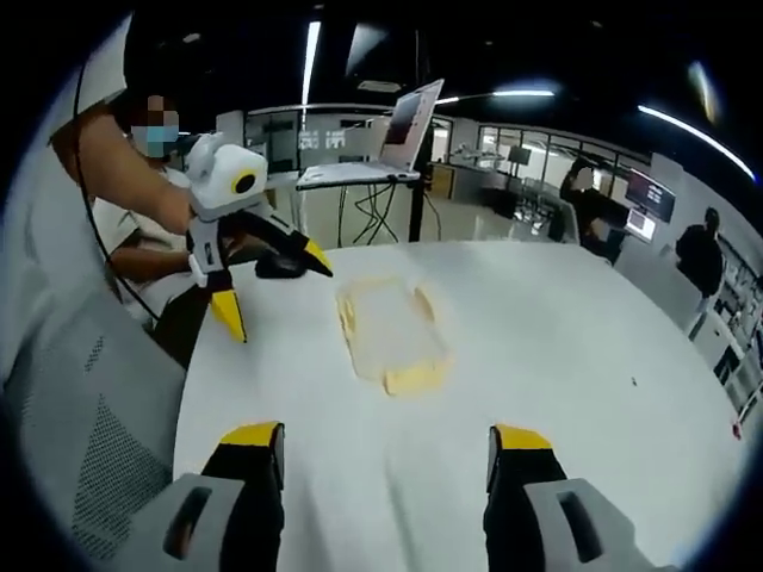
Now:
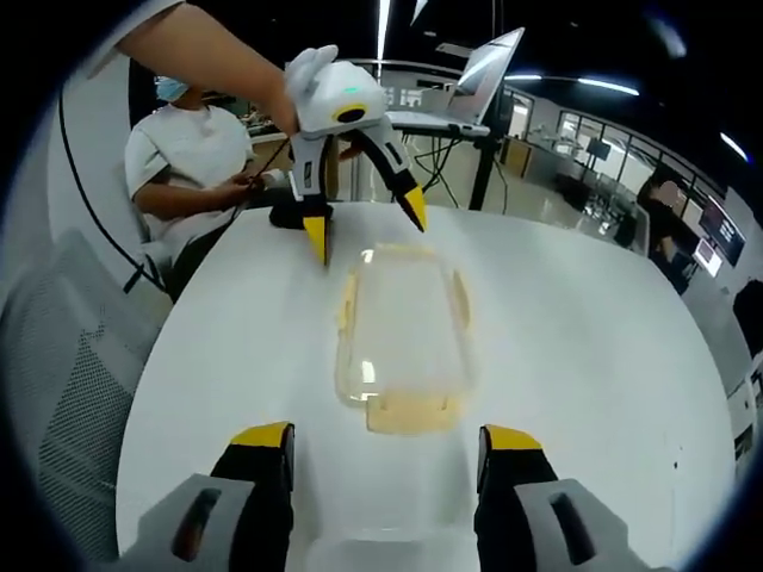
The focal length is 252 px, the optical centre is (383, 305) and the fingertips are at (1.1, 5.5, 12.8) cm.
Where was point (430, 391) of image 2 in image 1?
[421, 366]
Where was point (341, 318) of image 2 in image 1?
[346, 330]
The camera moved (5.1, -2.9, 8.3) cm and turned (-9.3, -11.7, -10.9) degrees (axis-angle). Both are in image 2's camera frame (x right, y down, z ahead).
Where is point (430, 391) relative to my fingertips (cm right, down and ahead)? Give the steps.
In image 1: (421, 366)
Lens distortion: small
With the camera's turn undone = (421, 366) rotated by (9.3, 11.7, 10.9) degrees = (465, 337)
Disparity in y = 337 - 391 = -54 px
Pixels from centre = 337 - 305 = 32 px
Depth = (focal length * move down - pixels from centre * move ahead) / disparity = (252 * (-2.9) - 32 * 8.3) / (-54) = (-730.8 - 265.6) / (-54) = -996.4 / (-54) = 18.5 cm
Right of the camera ≈ 3.6 cm
Down from the camera ≈ 6.7 cm
From the fingertips = (right, down, depth) - fingertips = (3.6, 6.7, 18.5) - (1.1, 5.5, 12.8) = (2.5, 1.2, 5.7) cm
Would the fingertips close on that exact spot? no
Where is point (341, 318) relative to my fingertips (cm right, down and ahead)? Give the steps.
In image 1: (346, 330)
Lens distortion: small
With the camera's turn undone = (346, 330) rotated by (9.3, 11.7, 10.9) degrees = (397, 287)
Disparity in x = 397 - 341 = 56 px
Pixels from centre = 397 - 383 = 14 px
Depth = (focal length * move right - pixels from centre * move ahead) / disparity = (252 * 5.1 - 14 * 8.3) / 56 = (1285.2 - 116.2) / 56 = 1169 / 56 = 20.9 cm
Right of the camera = (x - centre x) * depth / focal length = (341 - 383) * 20.9 / 252 = -3.5 cm
Down from the camera = (y - centre y) * depth / focal length = (318 - 305) * 20.9 / 252 = 1.1 cm
From the fingertips = (right, down, depth) - fingertips = (-3.5, 1.1, 20.9) - (1.1, 5.5, 12.8) = (-4.6, -4.4, 8.1) cm
Would the fingertips close on that exact spot? no
